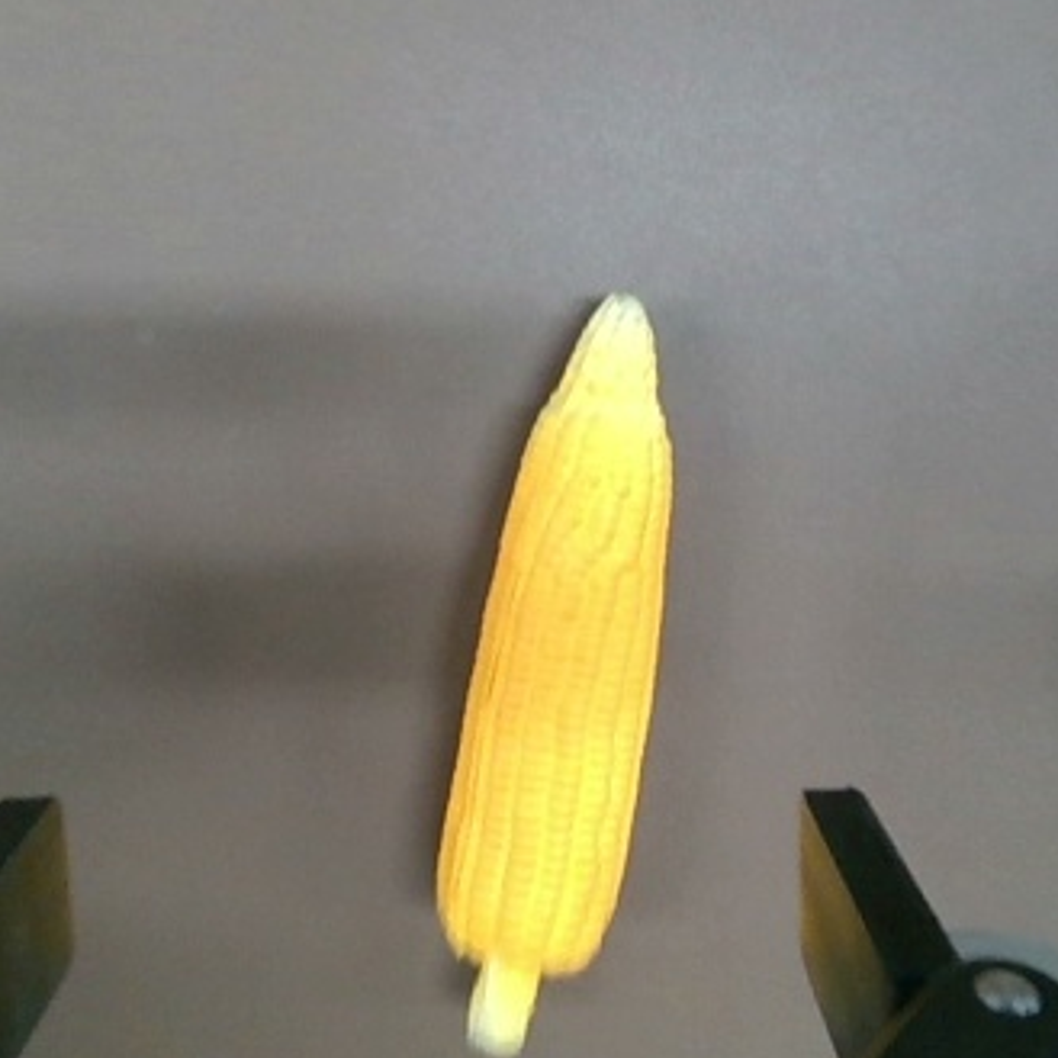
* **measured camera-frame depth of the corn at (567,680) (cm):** 29.7
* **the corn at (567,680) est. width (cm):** 4.4
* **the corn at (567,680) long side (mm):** 197
